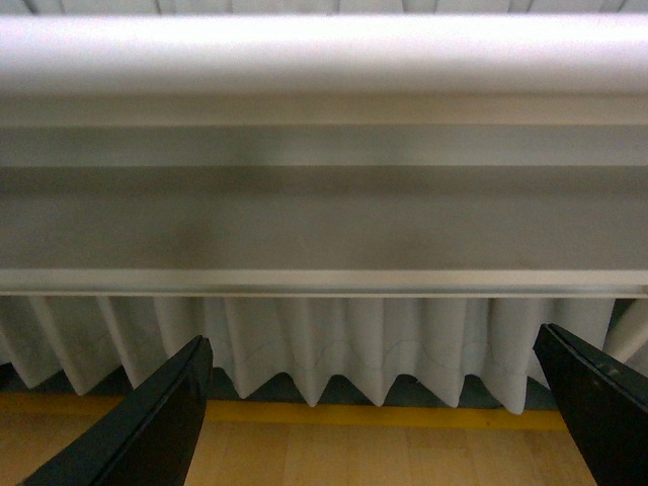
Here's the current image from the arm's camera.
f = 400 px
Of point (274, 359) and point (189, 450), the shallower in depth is point (189, 450).
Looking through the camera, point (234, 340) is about 75.4cm away.
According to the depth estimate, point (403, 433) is 77.6cm from the camera.
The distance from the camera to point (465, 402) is 81.3cm.
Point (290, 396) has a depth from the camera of 83.0cm.
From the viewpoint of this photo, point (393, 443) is 76.5cm away.
